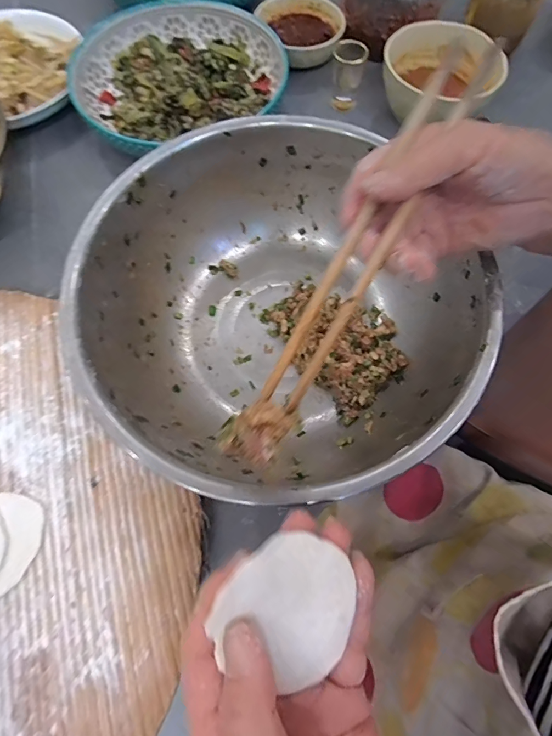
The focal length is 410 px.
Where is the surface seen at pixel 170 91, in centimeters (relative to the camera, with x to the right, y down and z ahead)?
(-10.4, -27.7, 38.8)

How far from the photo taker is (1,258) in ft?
1.222

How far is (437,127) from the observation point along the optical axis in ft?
0.691

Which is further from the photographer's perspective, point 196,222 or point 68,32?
point 68,32

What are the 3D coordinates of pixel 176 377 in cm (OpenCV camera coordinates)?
(-7.8, 0.5, 33.1)

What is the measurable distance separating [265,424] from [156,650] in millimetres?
180

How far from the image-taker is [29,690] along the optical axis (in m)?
0.270

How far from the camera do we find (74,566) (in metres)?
0.288

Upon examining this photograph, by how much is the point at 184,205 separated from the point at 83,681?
32.4cm

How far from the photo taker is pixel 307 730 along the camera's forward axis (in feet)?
0.591

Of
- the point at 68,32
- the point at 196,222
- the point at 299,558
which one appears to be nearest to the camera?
the point at 299,558

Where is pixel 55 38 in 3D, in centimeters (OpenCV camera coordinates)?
(-24.7, -37.1, 43.5)

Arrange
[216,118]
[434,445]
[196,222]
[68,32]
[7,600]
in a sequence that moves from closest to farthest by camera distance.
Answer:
[434,445]
[7,600]
[196,222]
[216,118]
[68,32]

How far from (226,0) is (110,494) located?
0.517 metres

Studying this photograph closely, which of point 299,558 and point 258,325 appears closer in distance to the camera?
point 299,558

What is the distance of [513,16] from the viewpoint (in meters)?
0.399

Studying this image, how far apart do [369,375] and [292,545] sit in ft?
0.541

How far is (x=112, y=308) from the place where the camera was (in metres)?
0.294

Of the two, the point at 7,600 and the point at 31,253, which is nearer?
the point at 7,600

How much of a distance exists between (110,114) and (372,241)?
1.172 feet

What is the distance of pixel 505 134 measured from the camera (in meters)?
0.187

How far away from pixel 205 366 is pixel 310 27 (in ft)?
1.404

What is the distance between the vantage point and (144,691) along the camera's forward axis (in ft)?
0.885
